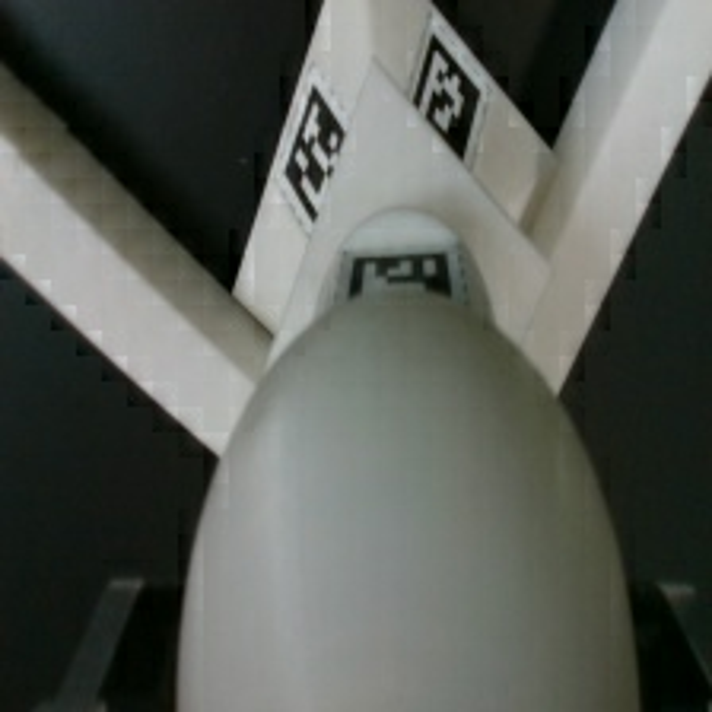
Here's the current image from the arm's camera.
What is the distance between the camera and the point at (646, 494)? Answer: 8.6 inches
Of the two, the point at (58, 198) and the point at (386, 106), which one is farther back? Answer: the point at (58, 198)
Given the point at (195, 262) and the point at (112, 510), return the one closer to the camera. Answer: the point at (195, 262)
Where along the depth axis is the point at (446, 74), counting from the camera? Answer: 6.5 inches
What distance is there between the point at (87, 595) and the point at (386, 106)? Answer: 7.3 inches
What's the distance between the point at (195, 262) and the point at (446, 74)? Answer: 3.8 inches
Guess how far the point at (87, 595) is from the lens. Answer: 8.7 inches
